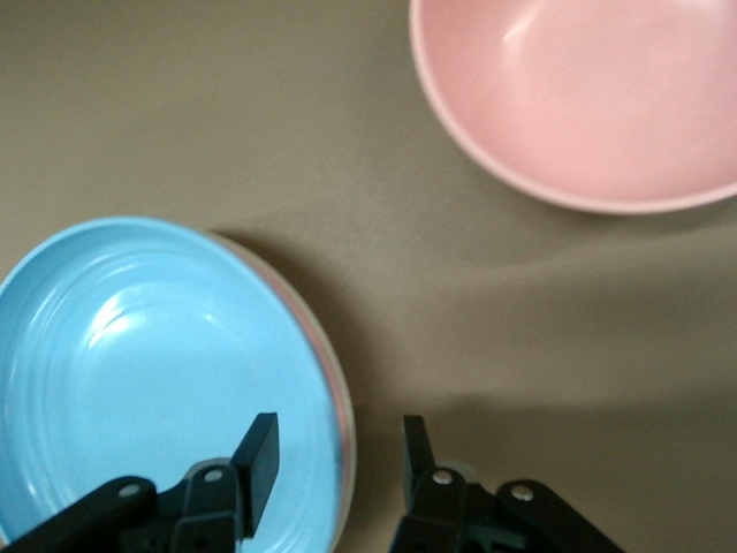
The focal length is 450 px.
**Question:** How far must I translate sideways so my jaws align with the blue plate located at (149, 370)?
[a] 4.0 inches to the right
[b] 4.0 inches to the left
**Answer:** b

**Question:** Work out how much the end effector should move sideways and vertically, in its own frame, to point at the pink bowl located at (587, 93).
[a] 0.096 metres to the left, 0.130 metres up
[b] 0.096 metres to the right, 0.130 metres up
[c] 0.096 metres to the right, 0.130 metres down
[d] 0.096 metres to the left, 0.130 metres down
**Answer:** b

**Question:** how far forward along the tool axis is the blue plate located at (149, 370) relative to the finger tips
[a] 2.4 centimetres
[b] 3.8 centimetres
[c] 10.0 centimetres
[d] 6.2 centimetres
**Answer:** d

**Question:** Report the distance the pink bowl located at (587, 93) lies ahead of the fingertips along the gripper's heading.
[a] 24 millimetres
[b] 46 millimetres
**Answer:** a

